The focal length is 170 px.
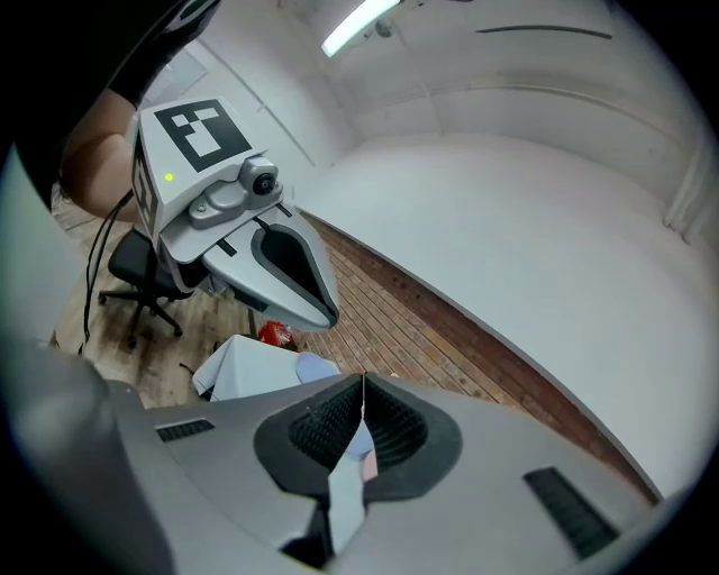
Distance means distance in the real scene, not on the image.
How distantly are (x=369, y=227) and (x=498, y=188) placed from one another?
999 mm

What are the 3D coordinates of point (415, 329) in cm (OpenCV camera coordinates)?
(29.5, 23.4, 93.2)

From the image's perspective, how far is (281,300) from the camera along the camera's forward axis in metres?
0.102

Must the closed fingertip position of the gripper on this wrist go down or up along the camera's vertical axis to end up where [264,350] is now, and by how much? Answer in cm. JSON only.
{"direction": "down", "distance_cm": 22.8}

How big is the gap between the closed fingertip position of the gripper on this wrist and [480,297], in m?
0.796

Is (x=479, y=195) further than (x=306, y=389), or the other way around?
(x=479, y=195)

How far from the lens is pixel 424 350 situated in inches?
33.47

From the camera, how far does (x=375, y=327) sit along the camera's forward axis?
106.9 centimetres

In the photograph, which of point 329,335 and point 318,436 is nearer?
point 318,436

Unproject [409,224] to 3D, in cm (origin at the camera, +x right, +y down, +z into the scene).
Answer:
(32.4, -45.1, 112.7)

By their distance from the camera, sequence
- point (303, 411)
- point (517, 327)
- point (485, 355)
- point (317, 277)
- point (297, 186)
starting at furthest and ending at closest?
point (297, 186) > point (485, 355) > point (517, 327) > point (317, 277) > point (303, 411)

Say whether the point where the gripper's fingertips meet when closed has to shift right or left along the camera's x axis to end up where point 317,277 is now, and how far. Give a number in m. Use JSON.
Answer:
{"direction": "left", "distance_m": 0.030}

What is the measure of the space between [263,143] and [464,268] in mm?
3303

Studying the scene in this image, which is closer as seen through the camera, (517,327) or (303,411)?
(303,411)

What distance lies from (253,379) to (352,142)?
3821mm

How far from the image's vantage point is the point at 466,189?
100.8cm

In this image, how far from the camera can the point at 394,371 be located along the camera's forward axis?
875 mm

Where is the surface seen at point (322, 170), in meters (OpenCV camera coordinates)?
(-0.732, -2.168, 2.712)

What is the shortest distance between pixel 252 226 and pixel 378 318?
103.3 cm

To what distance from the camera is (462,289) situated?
752 millimetres

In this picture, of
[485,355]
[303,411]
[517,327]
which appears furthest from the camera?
[485,355]

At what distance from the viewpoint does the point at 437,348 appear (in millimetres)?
820

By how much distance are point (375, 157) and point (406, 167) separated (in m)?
0.805

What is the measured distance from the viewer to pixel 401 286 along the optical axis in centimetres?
111.2

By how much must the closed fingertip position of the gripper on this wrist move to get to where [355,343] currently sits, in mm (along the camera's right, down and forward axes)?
(-42, 304, 978)

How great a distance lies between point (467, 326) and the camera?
0.789m

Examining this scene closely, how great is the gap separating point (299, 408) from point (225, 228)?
0.109m
